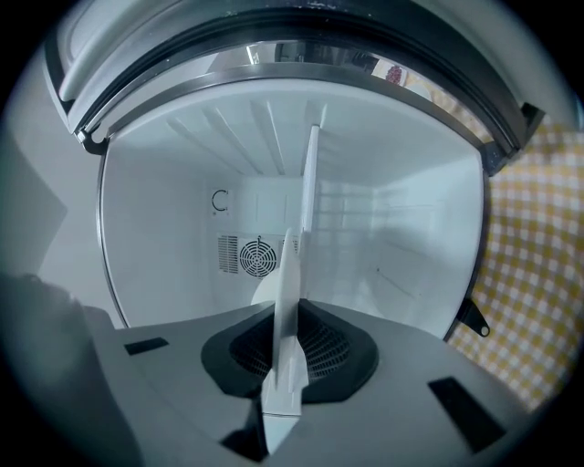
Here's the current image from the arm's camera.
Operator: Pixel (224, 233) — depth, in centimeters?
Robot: 28.7 cm
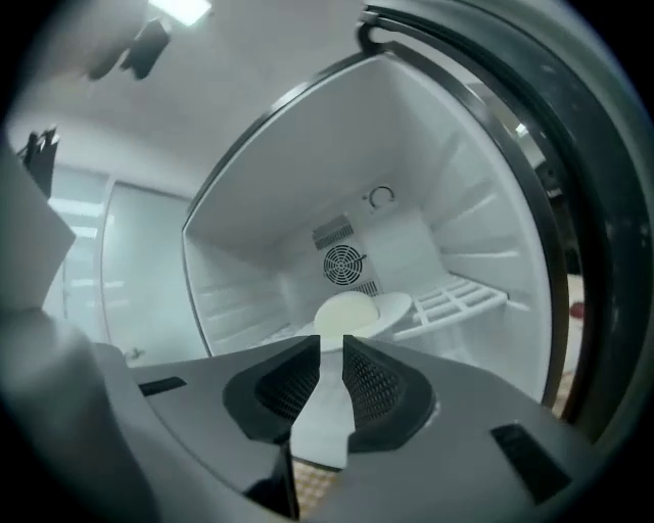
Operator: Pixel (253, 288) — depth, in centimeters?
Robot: 30.7 cm
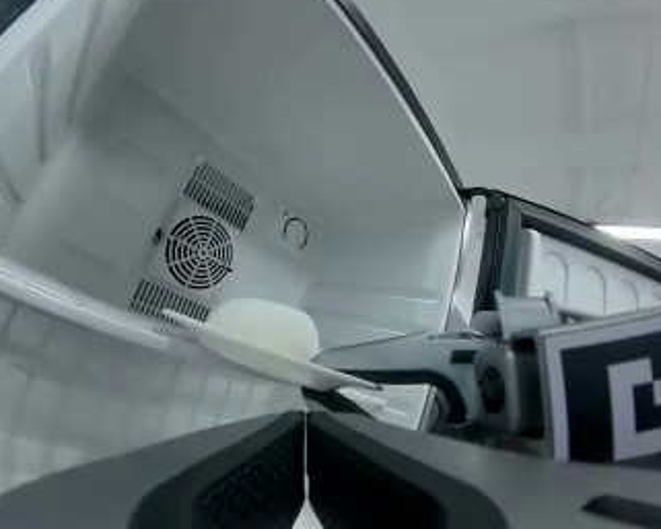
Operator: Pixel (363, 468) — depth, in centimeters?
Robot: 7.7 cm
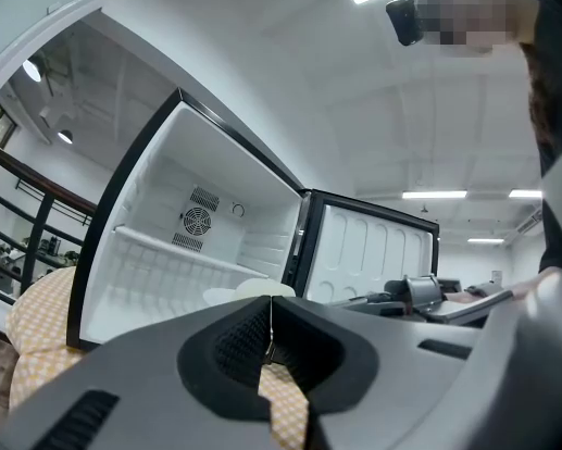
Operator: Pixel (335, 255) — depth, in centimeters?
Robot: 40.3 cm
